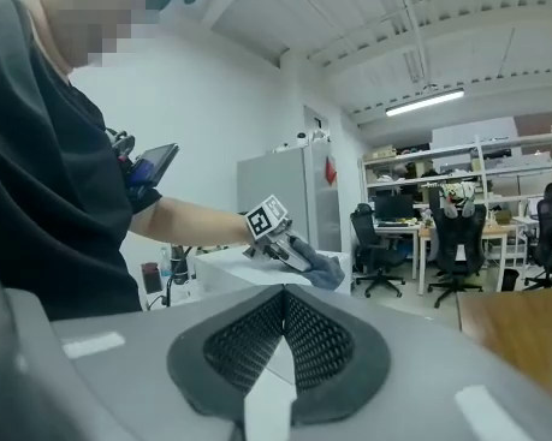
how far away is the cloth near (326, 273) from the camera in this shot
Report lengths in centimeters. Depth: 39.6 centimeters.
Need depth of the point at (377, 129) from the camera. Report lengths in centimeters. Estimated at 305.0 centimeters.
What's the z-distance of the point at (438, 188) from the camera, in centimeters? The depth is 145.3 centimeters.
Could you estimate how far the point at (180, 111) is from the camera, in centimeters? Estimated at 102.1 centimeters.
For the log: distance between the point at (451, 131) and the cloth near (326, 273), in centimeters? I get 544.9 centimeters.
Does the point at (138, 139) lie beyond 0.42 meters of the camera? Yes.
